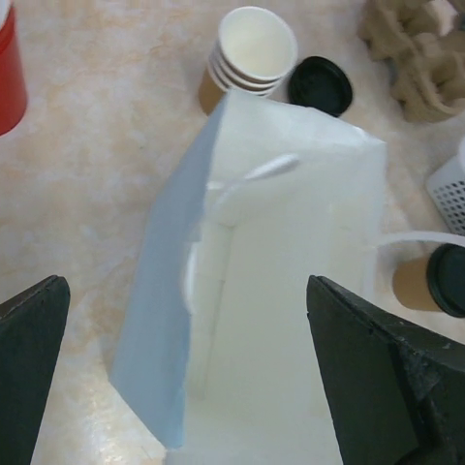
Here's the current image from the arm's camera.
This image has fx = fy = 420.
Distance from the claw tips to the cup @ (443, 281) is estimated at 44.7 cm.
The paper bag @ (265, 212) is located 29.9 cm from the end effector's fingertips.
